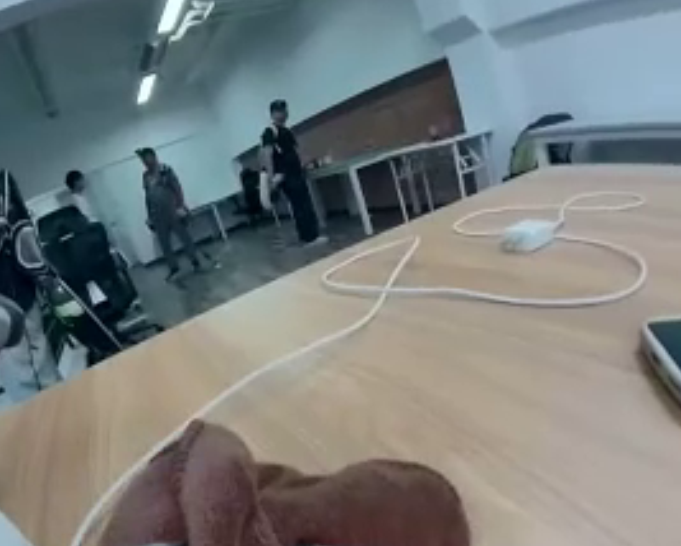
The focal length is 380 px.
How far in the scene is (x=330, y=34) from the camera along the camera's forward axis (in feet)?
13.165

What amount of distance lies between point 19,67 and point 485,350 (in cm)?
559.2

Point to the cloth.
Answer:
[330,509]

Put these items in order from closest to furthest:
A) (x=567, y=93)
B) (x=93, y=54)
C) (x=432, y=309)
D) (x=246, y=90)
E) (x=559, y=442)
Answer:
(x=559, y=442), (x=432, y=309), (x=567, y=93), (x=93, y=54), (x=246, y=90)

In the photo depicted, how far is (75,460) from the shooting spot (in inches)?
8.22

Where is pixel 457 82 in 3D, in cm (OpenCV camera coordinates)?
(98.7, -155.9, 316.4)

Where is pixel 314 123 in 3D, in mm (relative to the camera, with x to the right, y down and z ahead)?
(-276, -1892, 4895)

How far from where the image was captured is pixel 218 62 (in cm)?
573.5

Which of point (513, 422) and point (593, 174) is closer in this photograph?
point (513, 422)

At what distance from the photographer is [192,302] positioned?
138.66 inches

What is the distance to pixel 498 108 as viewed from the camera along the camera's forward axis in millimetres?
3014

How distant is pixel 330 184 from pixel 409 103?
183.0cm

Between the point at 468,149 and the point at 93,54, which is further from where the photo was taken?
the point at 93,54

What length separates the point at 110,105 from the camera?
518.6 centimetres

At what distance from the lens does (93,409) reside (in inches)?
11.01

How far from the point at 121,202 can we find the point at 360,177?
11.874 feet

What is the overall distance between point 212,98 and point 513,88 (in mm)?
4646

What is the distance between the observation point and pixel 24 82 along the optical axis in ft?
12.408
